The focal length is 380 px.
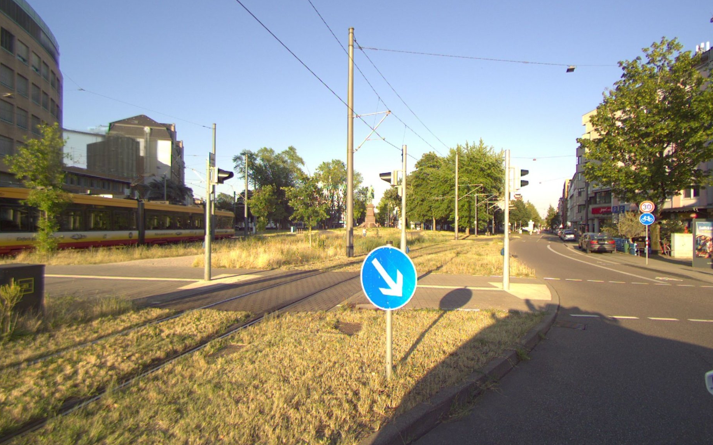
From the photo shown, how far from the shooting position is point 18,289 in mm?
5031

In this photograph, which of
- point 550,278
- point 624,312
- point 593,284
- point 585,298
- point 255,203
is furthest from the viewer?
point 255,203

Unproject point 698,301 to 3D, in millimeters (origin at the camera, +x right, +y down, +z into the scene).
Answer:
(7763, 1726, 8758)

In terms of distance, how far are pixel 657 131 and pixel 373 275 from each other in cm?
3182

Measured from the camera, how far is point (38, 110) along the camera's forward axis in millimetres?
45606

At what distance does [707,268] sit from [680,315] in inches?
511

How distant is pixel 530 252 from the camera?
2467 centimetres

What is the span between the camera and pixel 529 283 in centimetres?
1054

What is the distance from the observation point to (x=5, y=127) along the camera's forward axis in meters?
39.2

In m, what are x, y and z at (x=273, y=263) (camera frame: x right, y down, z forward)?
(-2.95, 1.39, 13.52)

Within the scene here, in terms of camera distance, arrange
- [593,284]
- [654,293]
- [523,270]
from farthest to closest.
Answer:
1. [523,270]
2. [593,284]
3. [654,293]

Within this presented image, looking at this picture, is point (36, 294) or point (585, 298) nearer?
point (36, 294)

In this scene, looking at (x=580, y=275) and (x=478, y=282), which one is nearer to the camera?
(x=478, y=282)

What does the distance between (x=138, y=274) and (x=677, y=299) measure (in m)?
13.5

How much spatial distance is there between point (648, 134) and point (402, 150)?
2731cm

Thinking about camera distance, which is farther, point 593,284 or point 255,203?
point 255,203

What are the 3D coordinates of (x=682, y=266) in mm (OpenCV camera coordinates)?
(14362, 1858, 16996)

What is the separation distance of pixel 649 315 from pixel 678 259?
1902 cm

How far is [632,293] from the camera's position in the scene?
9.40m

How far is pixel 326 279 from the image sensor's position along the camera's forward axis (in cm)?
1056

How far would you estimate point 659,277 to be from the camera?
13.6 meters

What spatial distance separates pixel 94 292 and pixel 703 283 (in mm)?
16798

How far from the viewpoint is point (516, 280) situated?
11143 millimetres
